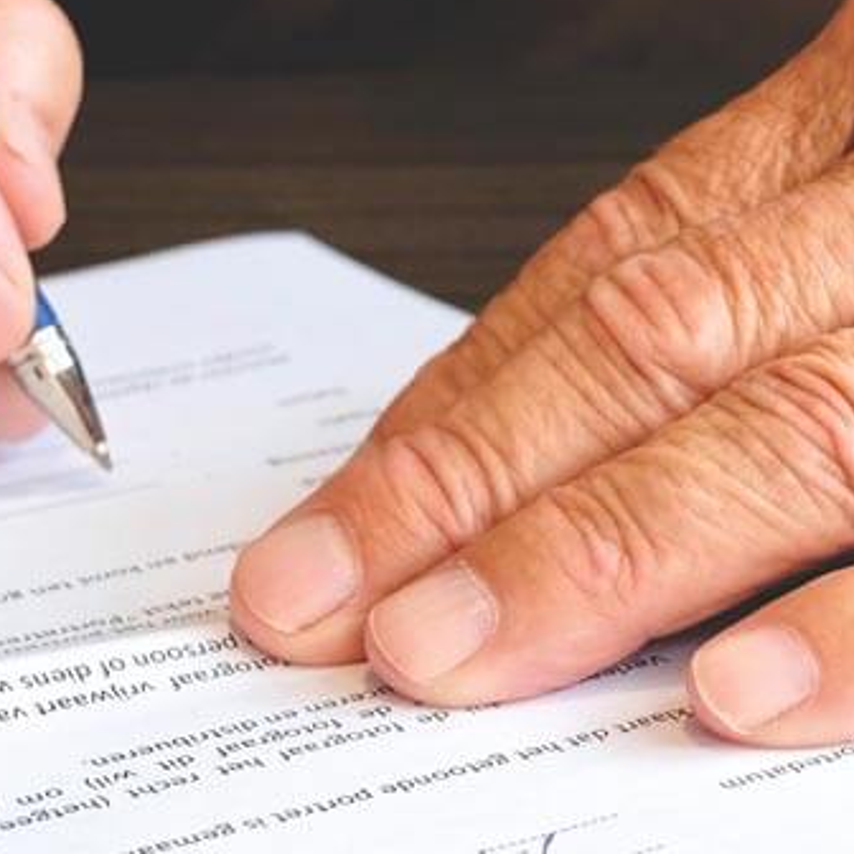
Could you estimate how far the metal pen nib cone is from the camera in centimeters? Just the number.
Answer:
36.7
